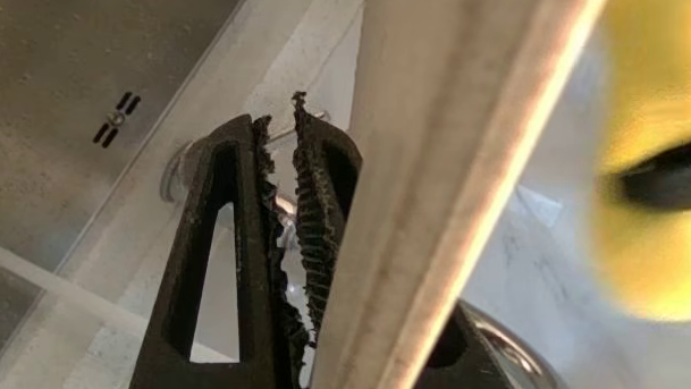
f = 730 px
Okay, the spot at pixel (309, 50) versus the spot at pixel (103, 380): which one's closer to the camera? the spot at pixel (103, 380)
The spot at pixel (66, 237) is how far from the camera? 508 mm
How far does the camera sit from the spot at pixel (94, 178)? 525 mm
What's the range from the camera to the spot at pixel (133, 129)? 539 mm
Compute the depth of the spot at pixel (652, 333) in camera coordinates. 590 mm
